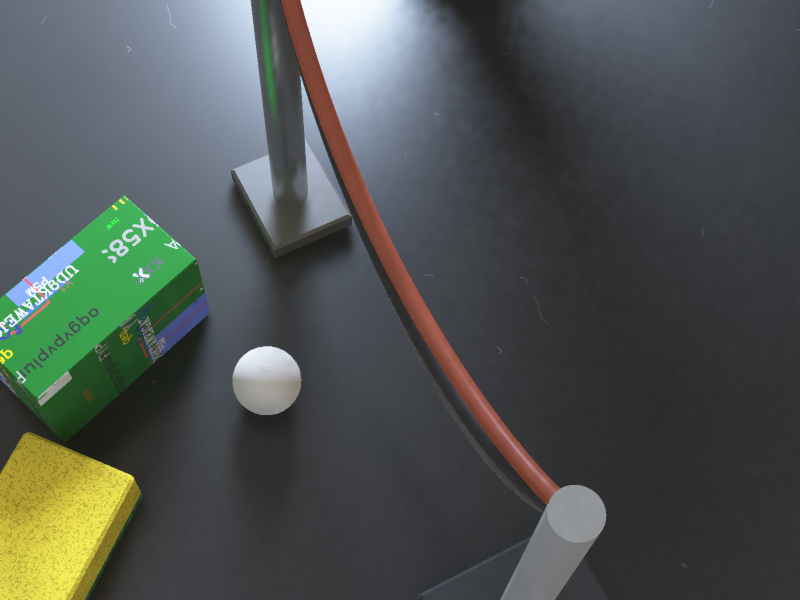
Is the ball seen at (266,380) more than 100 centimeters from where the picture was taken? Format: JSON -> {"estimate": false}
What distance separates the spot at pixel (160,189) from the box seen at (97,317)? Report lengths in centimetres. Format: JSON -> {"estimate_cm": 15.4}
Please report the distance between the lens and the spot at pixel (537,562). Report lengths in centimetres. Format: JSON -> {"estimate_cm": 59.3}
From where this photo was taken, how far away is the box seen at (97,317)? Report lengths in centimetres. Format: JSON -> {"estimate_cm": 73.3}
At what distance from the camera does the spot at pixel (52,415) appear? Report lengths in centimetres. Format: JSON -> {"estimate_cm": 73.9}
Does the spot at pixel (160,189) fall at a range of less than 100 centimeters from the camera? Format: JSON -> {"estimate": true}
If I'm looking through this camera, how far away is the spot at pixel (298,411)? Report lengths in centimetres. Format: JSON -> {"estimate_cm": 79.4}
